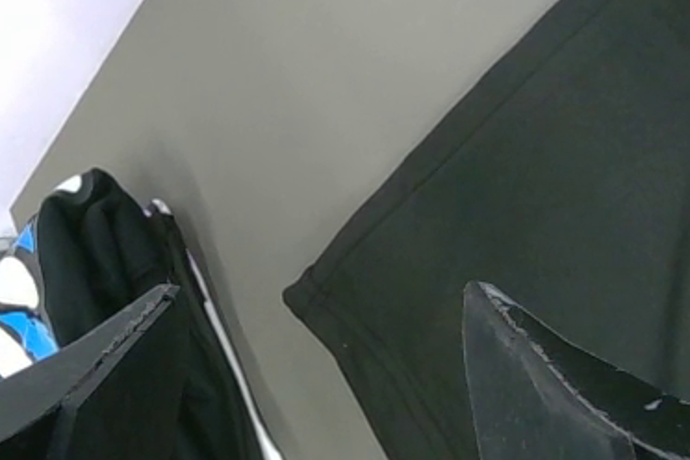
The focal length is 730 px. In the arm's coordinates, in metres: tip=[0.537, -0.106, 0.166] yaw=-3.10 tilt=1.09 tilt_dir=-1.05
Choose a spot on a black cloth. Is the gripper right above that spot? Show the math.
Black cloth: at (672, 171)
Going straight down, the gripper lands at: (588, 273)
Offset right in the picture: about 0.028 m
Offset up in the picture: about 0.033 m
Picture right, in the arm's axes = (cos(yaw), sin(yaw)) = (cos(-3.10), sin(-3.10)) = (-0.999, -0.042)
Picture up, in the arm's axes = (-sin(yaw), cos(yaw)) = (0.042, -0.999)
Move = offset right * picture right + offset up * picture up = 0.028 * (-0.999, -0.042) + 0.033 * (0.042, -0.999) = (-0.027, -0.034) m
Goal = tip + move = (0.537, -0.106) + (-0.027, -0.034) = (0.510, -0.140) m
Length of the move = sqrt((-0.027)^2 + (-0.034)^2) = 0.043 m
Lined up (within 0.02 m)? 0.043 >= 0.02, so no
